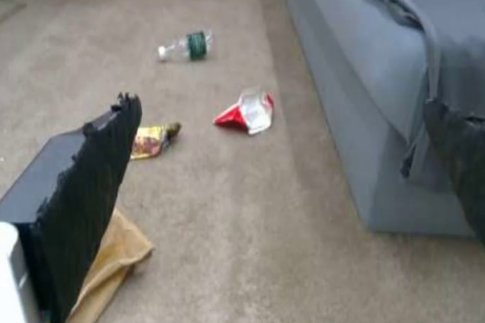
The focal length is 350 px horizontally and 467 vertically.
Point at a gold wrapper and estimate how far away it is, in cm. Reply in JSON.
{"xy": [152, 140], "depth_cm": 76.9}
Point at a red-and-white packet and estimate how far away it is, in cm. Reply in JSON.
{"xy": [246, 112], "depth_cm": 85.0}
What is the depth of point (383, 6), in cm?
59.0
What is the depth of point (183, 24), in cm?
135.2
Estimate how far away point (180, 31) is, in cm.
130.0
